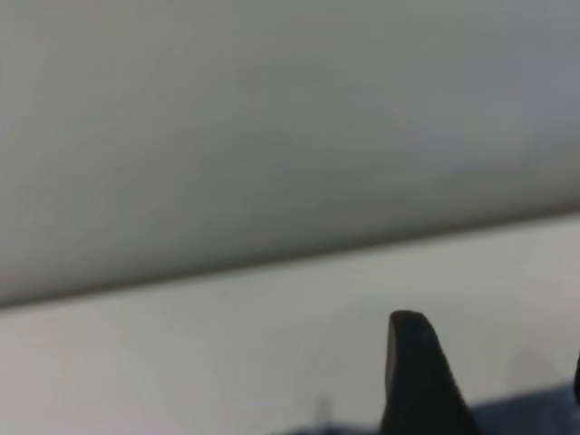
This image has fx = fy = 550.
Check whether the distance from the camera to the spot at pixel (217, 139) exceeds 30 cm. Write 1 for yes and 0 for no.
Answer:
0
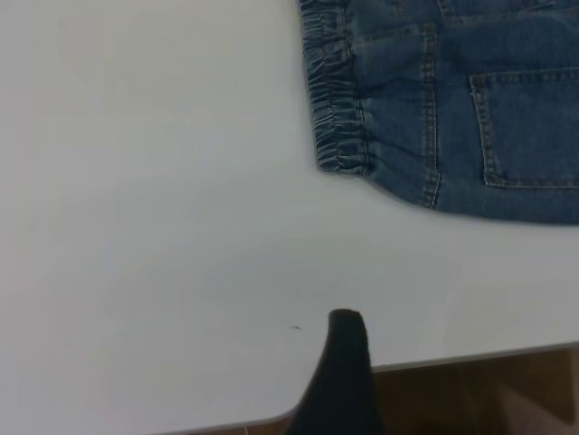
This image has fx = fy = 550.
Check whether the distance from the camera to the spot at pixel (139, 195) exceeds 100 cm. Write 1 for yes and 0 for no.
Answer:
0
